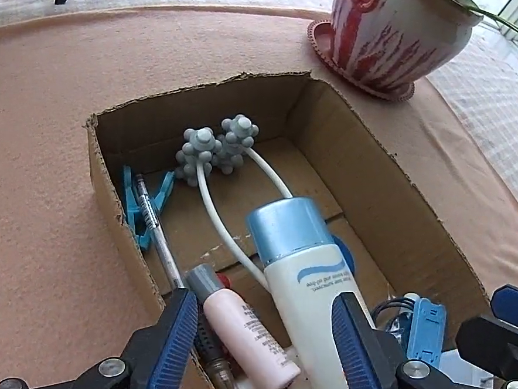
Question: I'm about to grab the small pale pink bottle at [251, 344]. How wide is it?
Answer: 1.9 centimeters

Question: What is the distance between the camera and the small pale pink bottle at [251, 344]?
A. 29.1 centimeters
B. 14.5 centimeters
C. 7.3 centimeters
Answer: B

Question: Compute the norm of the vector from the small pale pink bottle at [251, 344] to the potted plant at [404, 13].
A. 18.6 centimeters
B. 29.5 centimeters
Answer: B

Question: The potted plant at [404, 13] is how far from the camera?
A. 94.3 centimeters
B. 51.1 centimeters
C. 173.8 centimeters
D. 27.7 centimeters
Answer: D

